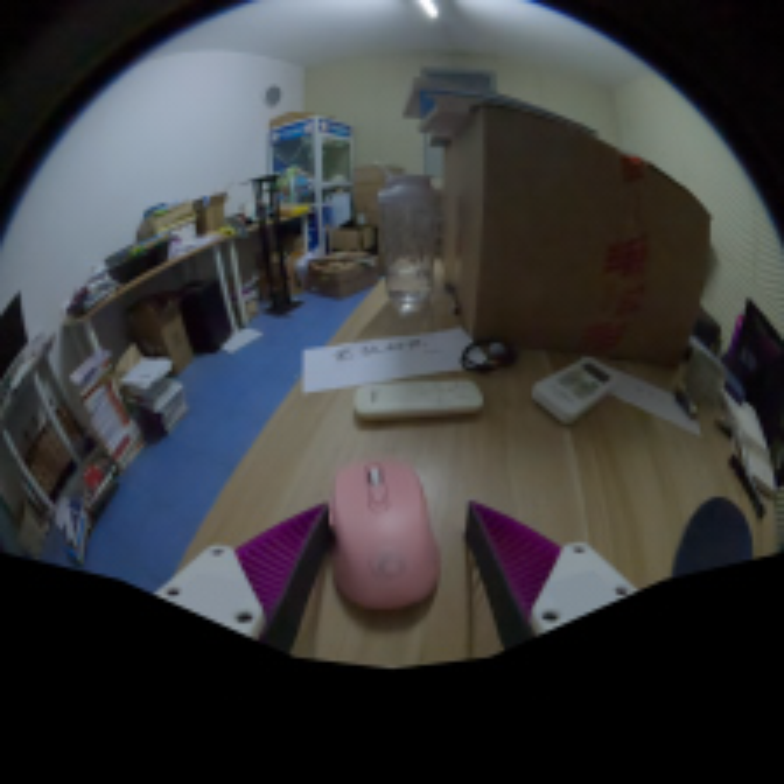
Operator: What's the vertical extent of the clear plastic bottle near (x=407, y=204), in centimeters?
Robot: 20.6 cm
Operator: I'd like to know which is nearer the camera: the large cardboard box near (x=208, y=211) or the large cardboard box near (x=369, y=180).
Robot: the large cardboard box near (x=208, y=211)
